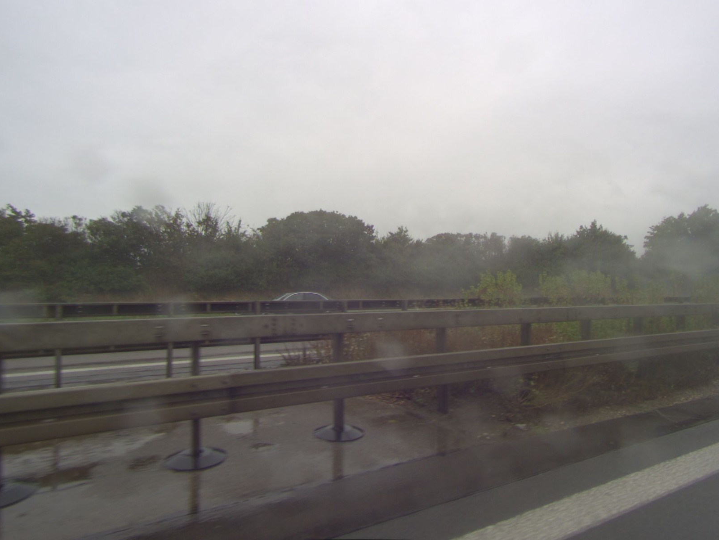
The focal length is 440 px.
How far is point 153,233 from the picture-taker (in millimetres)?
27379

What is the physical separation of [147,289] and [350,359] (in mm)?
22535

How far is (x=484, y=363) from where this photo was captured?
4794mm

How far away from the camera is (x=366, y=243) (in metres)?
34.8

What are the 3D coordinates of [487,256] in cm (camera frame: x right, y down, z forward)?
(1247, -127, 4297)

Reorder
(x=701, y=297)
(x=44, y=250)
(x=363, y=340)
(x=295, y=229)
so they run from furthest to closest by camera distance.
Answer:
(x=295, y=229)
(x=44, y=250)
(x=701, y=297)
(x=363, y=340)

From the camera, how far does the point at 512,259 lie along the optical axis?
43664mm

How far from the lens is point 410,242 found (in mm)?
38659

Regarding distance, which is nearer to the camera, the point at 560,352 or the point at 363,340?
the point at 560,352

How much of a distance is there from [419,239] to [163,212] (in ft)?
67.5

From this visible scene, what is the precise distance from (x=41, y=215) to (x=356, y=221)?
20.0 metres

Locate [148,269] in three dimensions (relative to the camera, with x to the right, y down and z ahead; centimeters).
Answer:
(-1267, -4, 2661)

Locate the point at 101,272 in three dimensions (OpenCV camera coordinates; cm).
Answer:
(-1429, 14, 2455)

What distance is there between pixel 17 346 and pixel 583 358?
19.2 feet

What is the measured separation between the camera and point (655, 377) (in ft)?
22.0

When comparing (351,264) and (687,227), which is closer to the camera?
(351,264)

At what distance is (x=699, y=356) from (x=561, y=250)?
4043 cm

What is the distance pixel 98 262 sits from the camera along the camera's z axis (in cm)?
2520

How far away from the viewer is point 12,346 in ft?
9.56

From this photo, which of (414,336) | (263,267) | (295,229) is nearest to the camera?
(414,336)

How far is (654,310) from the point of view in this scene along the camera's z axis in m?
7.09

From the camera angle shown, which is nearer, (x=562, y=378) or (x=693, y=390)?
(x=562, y=378)

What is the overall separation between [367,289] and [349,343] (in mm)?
26178
